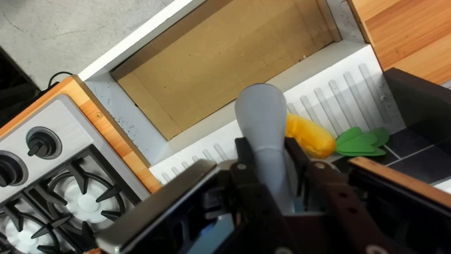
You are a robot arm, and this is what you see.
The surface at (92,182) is 2.6 centimetres above the counter.
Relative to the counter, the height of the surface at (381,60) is 0.0 centimetres.
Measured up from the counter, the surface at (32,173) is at 2.0 centimetres.
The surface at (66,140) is 1.7 centimetres above the counter.
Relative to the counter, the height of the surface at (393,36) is 0.0 centimetres.
